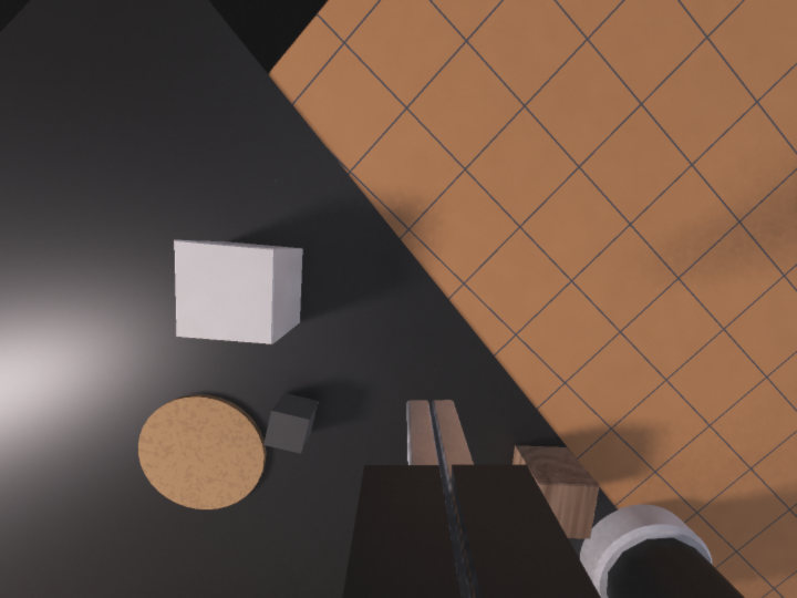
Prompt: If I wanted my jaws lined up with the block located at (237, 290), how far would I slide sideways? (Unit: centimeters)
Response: From here, 9.5 centimeters left.

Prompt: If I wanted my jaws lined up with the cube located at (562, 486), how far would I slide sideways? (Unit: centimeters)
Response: From here, 9.0 centimeters right.

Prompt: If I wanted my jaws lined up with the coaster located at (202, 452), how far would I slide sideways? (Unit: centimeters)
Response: From here, 15.5 centimeters left.

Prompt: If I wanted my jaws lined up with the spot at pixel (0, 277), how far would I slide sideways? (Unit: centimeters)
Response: From here, 27.7 centimeters left.

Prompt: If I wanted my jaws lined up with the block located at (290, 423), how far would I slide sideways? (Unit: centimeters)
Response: From here, 8.2 centimeters left.

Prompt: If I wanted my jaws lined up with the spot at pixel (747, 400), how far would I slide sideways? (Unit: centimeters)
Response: From here, 24.6 centimeters right.

